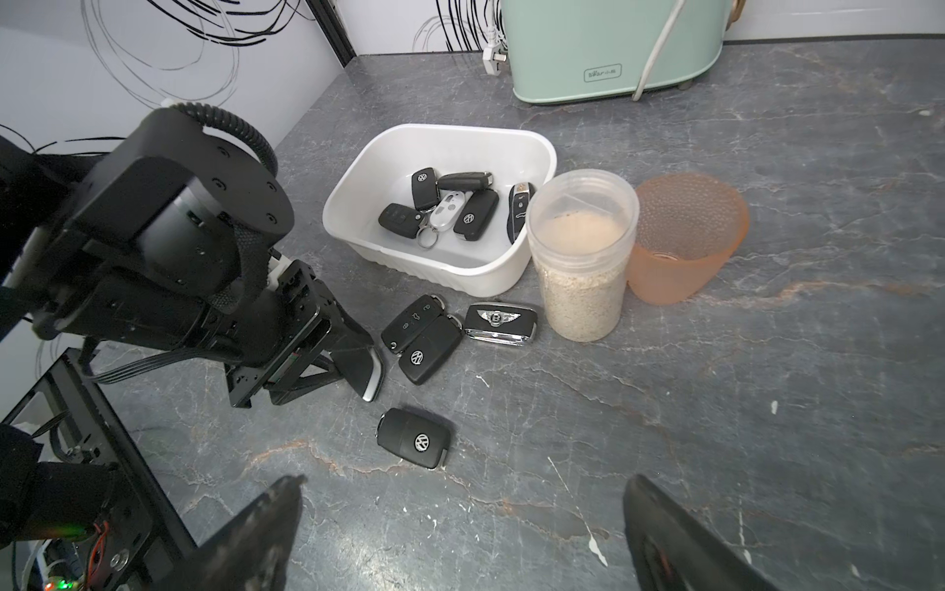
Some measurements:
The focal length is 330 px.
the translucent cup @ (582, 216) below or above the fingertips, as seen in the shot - Above
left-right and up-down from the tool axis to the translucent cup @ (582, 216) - Right: 7.1 centimetres and up: 3.8 centimetres
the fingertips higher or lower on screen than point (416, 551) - Higher
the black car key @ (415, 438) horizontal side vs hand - Left
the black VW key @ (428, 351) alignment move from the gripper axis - Left: 3.4 centimetres and down: 9.6 centimetres
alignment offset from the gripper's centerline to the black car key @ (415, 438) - Left: 4.1 centimetres and down: 13.5 centimetres
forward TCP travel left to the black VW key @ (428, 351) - 19.3 centimetres
